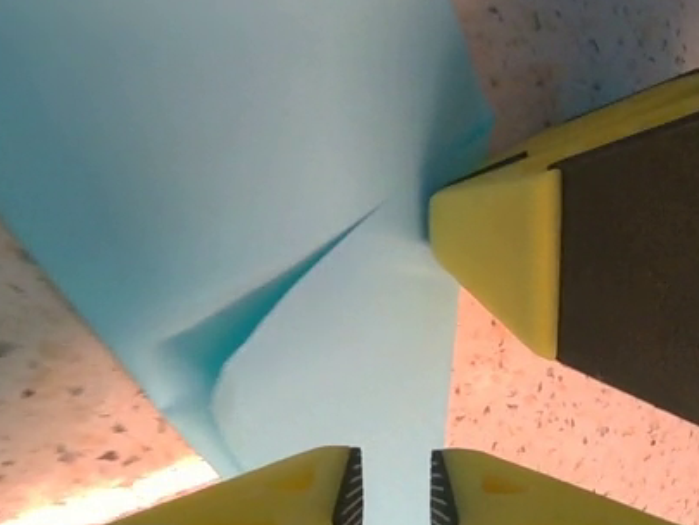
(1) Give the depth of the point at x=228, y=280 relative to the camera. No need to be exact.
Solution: 0.13 metres
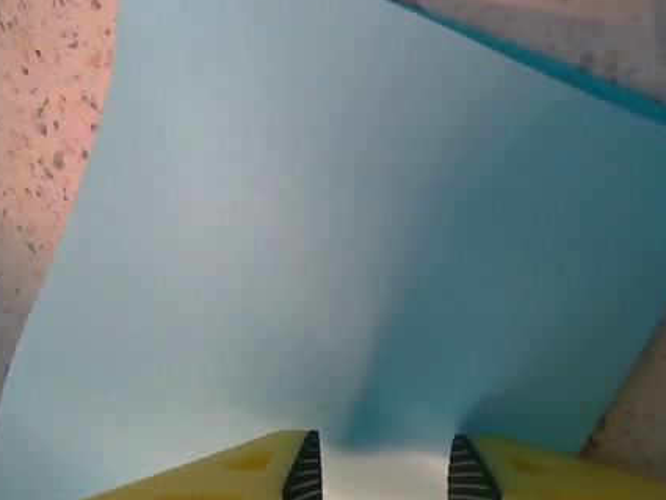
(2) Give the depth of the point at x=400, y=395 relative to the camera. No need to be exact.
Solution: 0.09 metres
